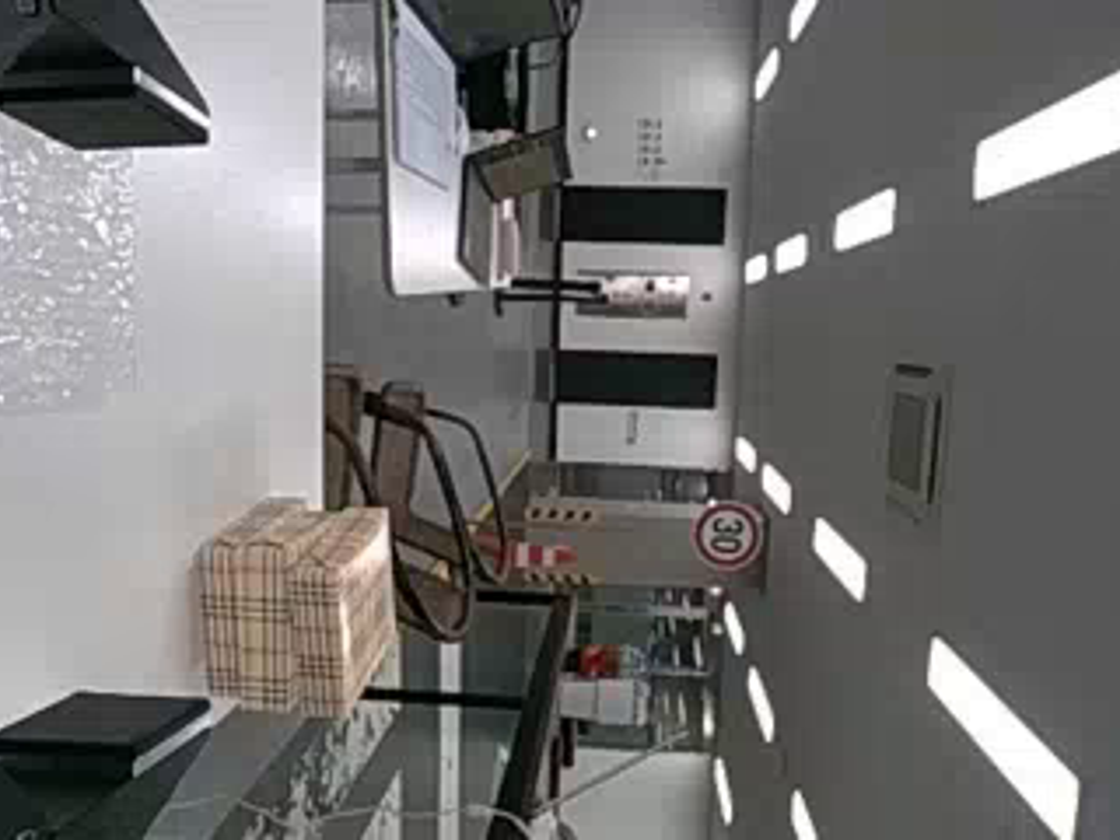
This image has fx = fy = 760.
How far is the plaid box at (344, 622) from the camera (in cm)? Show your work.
Physical span ≈ 12.4 cm
Edges: (338, 517), (350, 709)
Span in the image = √((350 − 338)² + (709 − 517)²) = 192 px
Distance from the camera = focal length × physical span ÷ span in the image = 760 × 12.4 ÷ 192 = 49.1 cm
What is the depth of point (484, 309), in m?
5.800
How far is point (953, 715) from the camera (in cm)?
357.7
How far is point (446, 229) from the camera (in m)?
1.525
